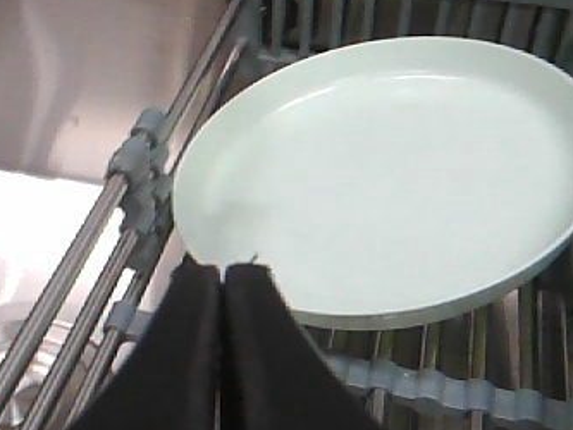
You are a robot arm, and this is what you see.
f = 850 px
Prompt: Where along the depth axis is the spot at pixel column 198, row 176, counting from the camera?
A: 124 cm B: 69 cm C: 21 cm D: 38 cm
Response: D: 38 cm

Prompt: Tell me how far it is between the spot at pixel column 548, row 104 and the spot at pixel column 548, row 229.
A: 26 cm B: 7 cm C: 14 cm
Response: B: 7 cm

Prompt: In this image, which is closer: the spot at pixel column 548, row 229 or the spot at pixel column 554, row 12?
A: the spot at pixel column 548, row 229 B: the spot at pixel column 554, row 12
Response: A: the spot at pixel column 548, row 229

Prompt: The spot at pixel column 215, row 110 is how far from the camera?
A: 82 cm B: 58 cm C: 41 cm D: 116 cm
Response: C: 41 cm

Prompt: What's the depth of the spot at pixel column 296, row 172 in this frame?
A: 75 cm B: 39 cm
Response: B: 39 cm

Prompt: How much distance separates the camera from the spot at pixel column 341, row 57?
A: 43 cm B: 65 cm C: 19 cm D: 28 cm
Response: A: 43 cm

